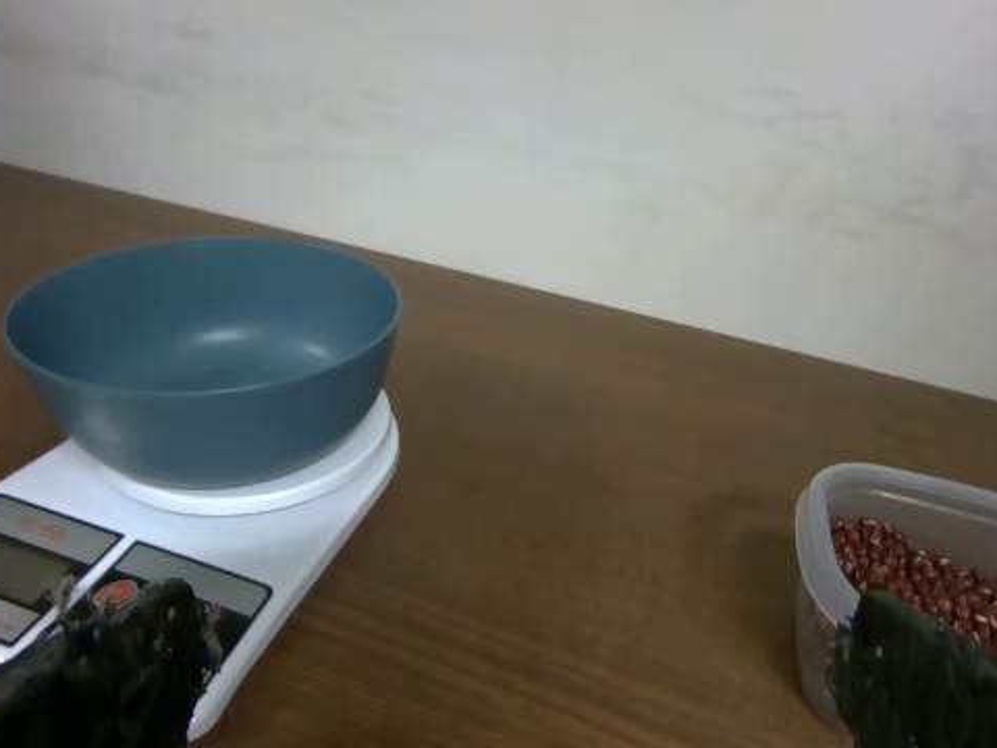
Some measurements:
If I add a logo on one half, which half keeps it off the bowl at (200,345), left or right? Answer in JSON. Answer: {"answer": "right"}
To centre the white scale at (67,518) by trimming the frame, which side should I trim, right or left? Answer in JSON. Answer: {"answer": "right"}
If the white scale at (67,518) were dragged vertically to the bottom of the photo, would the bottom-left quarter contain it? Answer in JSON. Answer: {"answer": "yes"}
